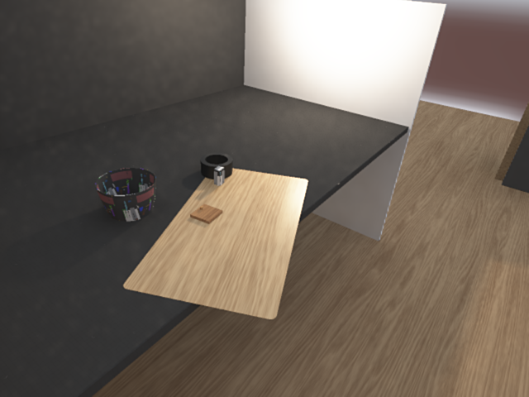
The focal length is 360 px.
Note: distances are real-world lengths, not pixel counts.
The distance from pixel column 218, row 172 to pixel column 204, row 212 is 17.5 centimeters.
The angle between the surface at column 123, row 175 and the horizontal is 83 degrees.
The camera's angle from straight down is 58 degrees.
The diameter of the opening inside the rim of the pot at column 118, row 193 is 14.9 centimeters.
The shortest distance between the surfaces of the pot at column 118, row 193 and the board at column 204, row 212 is 10.6 centimeters.
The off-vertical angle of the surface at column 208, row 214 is 89 degrees.
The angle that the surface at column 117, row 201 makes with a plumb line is 7 degrees.
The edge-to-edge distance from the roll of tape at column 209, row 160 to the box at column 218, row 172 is 1.0 centimeters.
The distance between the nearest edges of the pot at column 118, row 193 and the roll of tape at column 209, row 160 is 19.7 centimeters.
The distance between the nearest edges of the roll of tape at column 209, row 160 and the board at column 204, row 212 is 16.1 centimeters.
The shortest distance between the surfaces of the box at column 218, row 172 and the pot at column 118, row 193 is 19.2 centimeters.
